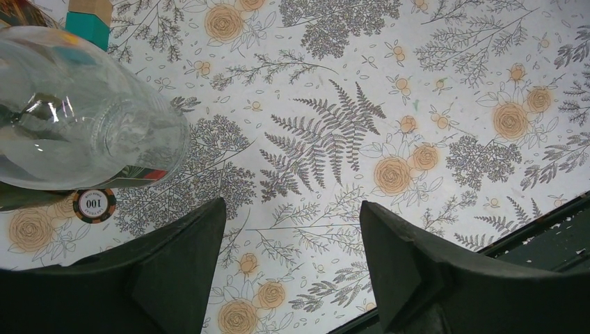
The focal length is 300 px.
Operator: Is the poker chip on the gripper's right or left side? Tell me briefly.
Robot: Hmm, left.
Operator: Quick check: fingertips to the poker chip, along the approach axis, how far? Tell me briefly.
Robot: Approx. 81 millimetres.
